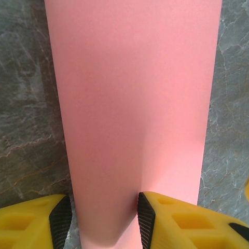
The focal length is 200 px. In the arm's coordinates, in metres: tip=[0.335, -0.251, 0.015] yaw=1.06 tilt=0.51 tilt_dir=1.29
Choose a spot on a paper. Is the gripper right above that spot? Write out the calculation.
Paper: pixel (133, 103)
Going straight down, the gripper lands at: (101, 200)
Offset right in the image ≈ 0.013 m
Offset up in the image ≈ 0.044 m
Image right, in the arm's axes = (cos(yaw), sin(yaw)) = (cos(1.06), sin(1.06)) = (0.489, 0.872)
Image up, in the arm's axes = (-sin(yaw), cos(yaw)) = (-0.872, 0.489)
Move = offset right × image right + offset up × image up = 0.013 × (0.489, 0.872) + 0.044 × (-0.872, 0.489) = (-0.032, 0.033) m
Target = tip + move = (0.335, -0.251) + (-0.032, 0.033) = (0.303, -0.218) m
Length of the move = √((-0.032)² + 0.033²) = 0.046 m
Lined up (within 0.02 m)? 0.046 ≥ 0.02, so no
